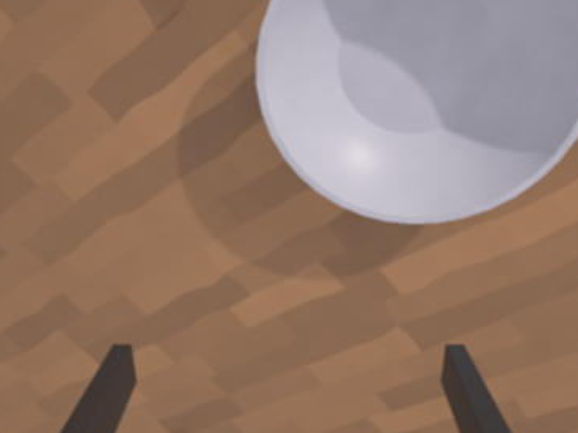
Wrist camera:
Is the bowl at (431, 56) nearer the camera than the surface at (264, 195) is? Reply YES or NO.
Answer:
YES.
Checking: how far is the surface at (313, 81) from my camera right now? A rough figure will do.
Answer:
0.20 m.
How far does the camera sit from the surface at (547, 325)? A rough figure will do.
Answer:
0.26 m.
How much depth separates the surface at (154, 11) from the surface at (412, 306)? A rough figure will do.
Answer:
0.06 m.
